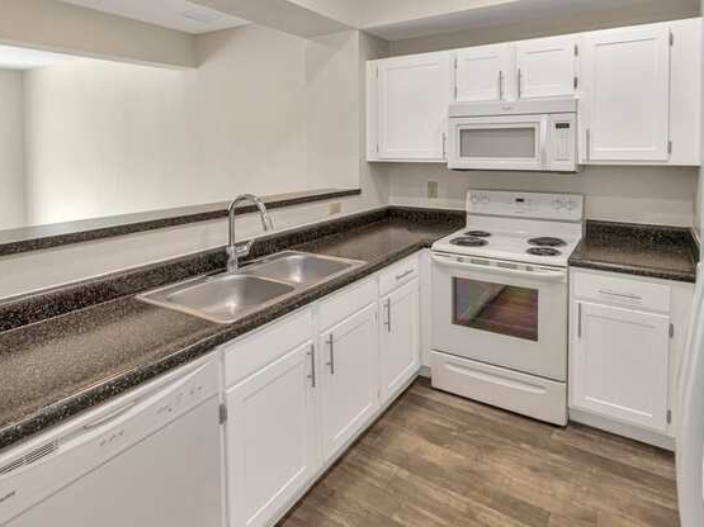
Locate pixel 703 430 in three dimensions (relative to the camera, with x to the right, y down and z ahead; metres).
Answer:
(0.54, 0.26, 0.72)

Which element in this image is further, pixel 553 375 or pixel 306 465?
pixel 553 375

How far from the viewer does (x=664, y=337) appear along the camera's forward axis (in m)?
2.13

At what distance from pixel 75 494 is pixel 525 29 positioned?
3.17 m

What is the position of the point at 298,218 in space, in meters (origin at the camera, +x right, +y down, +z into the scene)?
(-0.31, -0.26, 2.85)

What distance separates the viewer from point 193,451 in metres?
1.41

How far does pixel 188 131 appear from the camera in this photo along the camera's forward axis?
15.6ft

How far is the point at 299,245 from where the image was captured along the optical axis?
109 inches

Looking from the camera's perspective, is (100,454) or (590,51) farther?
(590,51)

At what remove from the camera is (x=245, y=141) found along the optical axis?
438cm

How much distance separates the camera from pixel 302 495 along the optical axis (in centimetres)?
203

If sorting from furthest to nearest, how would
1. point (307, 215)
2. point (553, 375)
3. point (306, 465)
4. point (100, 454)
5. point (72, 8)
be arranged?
1. point (72, 8)
2. point (307, 215)
3. point (553, 375)
4. point (306, 465)
5. point (100, 454)

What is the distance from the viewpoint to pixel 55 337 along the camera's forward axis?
1469 millimetres

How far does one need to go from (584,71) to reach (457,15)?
849 mm

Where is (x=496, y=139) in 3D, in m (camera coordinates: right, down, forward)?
(0.83, -0.71, 2.72)

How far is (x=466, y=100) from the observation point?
2.85m

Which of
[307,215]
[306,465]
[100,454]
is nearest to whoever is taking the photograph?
[100,454]

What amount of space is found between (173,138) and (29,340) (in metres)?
3.81

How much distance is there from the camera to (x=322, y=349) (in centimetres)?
200

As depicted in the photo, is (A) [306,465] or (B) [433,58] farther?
(B) [433,58]

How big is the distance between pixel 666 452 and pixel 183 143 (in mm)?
4573

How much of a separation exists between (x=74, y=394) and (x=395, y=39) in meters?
3.15

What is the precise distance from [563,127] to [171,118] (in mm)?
3830
